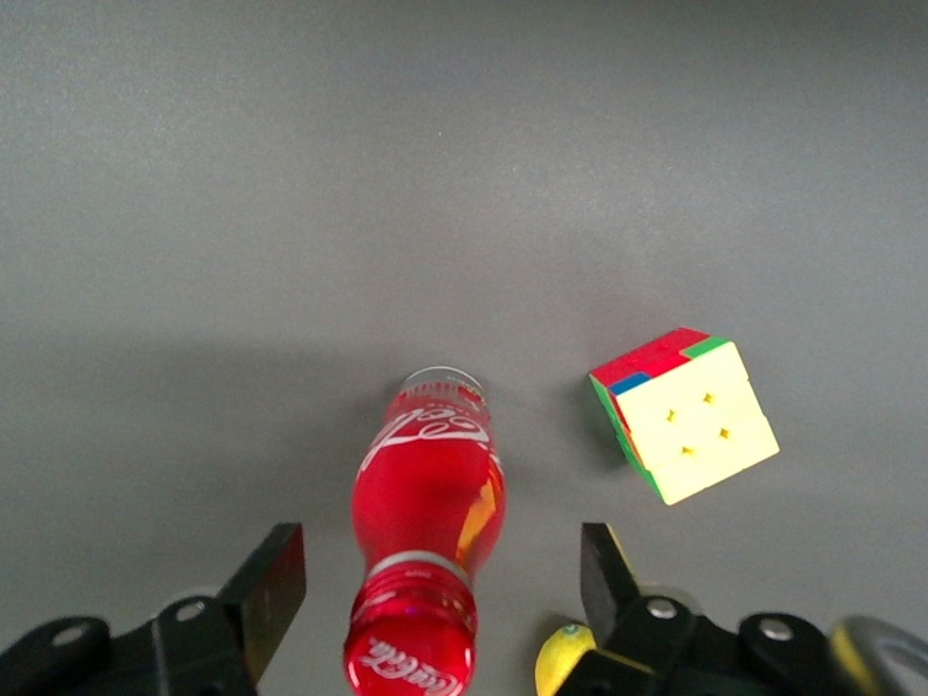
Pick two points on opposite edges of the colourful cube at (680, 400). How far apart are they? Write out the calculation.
Actual size ≈ 7.2 cm
Edges: (652, 342), (720, 482)
Size in pixels = √((720 − 652)² + (482 − 342)²) = 156 px
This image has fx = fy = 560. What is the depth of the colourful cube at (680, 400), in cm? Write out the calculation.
Depth = focal length × actual size / size in pixels = 560 × 7.2 / 156 = 25.8 cm
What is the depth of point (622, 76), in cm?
26.7
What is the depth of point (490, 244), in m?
0.276
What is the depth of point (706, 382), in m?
0.240
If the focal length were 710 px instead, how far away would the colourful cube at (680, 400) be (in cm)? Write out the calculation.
Depth = focal length × actual size / size in pixels = 710 × 7.2 / 156 = 32.8 cm
